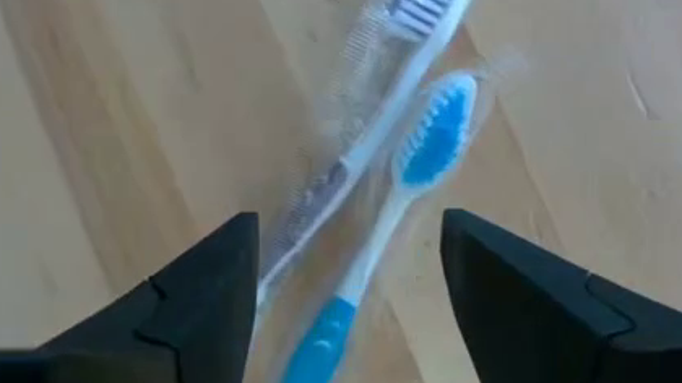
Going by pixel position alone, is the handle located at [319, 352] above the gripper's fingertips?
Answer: No.
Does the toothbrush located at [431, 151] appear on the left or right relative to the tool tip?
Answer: Right.
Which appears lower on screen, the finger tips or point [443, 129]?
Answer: The finger tips.
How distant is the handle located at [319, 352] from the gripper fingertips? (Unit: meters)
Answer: 0.047 meters.
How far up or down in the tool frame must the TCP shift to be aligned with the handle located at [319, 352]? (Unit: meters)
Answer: Down by 0.044 meters.
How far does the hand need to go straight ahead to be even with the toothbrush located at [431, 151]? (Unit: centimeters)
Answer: 2.2 centimeters.
